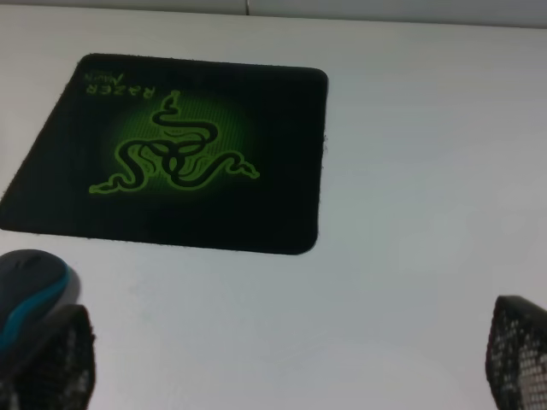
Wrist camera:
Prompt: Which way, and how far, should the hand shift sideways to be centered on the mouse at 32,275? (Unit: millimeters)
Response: Left: 172 mm.

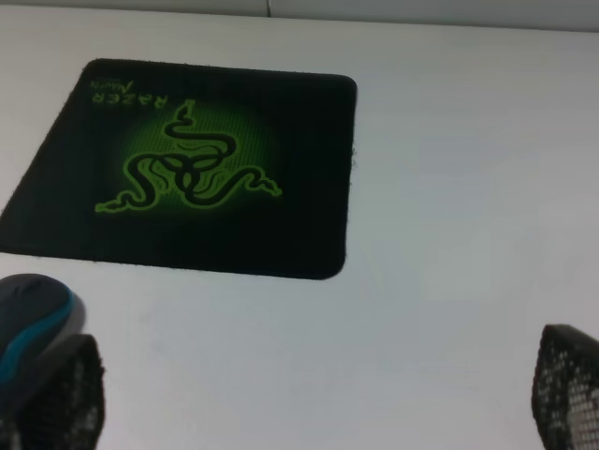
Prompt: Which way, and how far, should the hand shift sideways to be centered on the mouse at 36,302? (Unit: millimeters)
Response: Left: 172 mm.

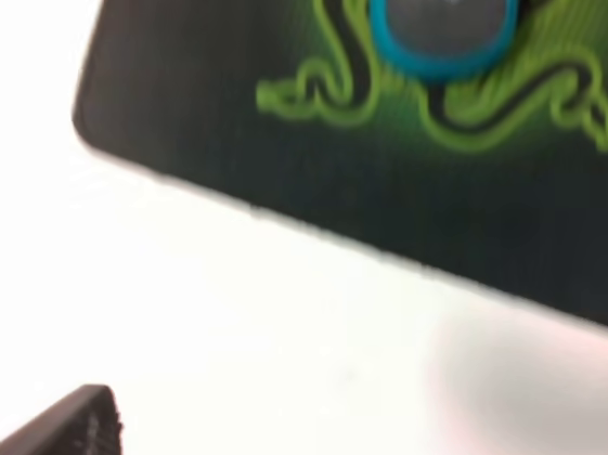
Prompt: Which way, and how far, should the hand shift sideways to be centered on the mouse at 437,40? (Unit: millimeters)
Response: Right: 35 mm.

